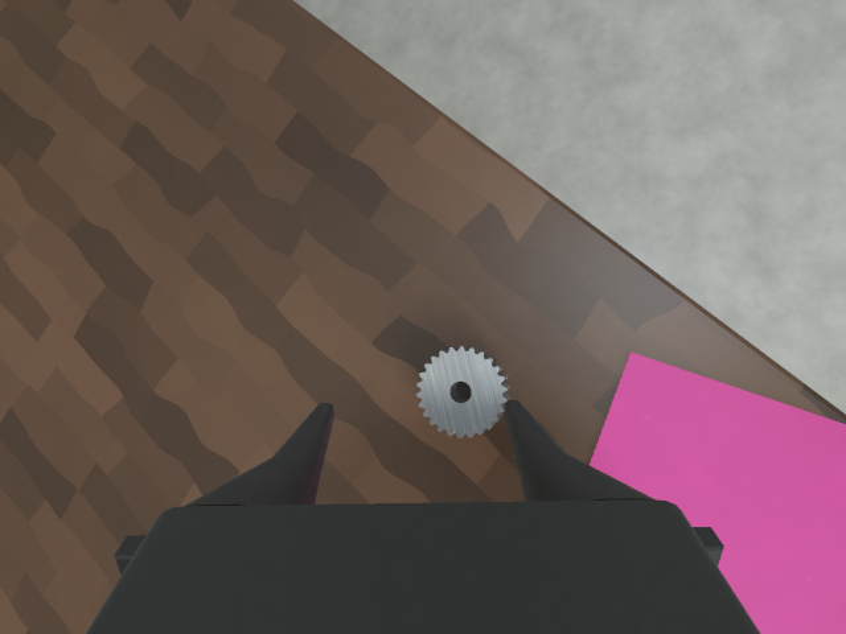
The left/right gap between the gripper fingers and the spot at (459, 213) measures 1.8 centimetres right.
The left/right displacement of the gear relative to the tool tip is 1.1 centimetres right.
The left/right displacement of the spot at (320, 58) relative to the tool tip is 4.5 centimetres left.
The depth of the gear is 20.0 centimetres.
